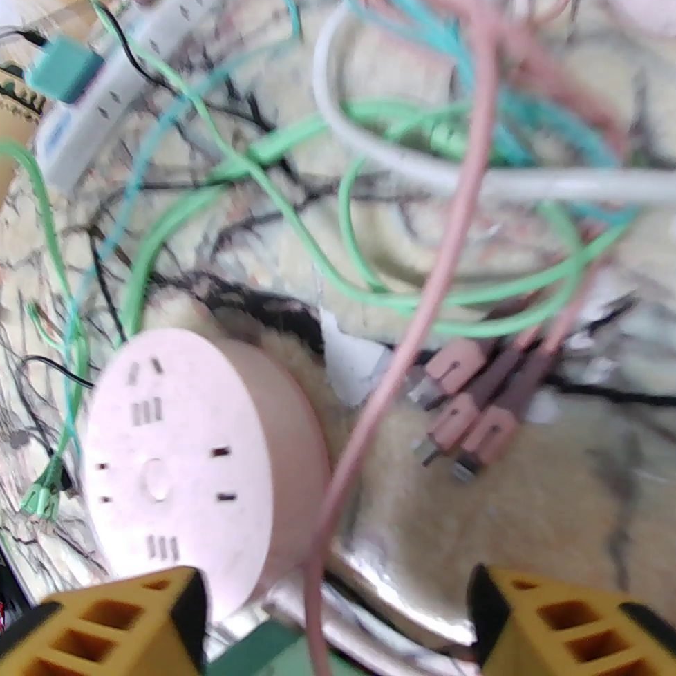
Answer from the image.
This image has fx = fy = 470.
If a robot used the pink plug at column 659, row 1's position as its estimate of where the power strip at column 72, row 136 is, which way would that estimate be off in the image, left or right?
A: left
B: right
B
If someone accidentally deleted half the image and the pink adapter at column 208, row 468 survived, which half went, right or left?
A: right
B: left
A
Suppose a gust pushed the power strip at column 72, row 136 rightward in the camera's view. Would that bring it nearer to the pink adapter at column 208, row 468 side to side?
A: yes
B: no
A
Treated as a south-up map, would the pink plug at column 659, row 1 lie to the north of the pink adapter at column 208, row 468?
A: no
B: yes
A
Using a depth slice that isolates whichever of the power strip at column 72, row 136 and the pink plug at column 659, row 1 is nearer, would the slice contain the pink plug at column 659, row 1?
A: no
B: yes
B
